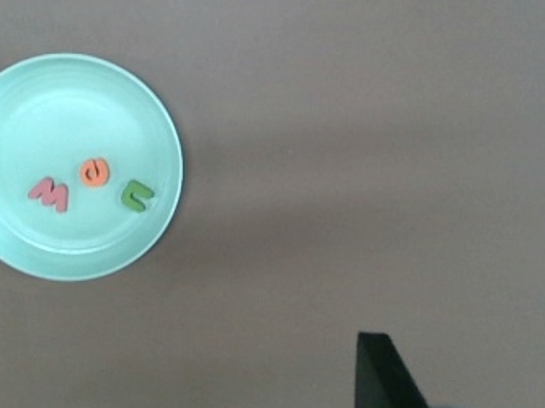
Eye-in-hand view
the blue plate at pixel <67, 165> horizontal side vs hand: left
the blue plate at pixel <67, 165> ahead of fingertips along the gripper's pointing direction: 0.400 m
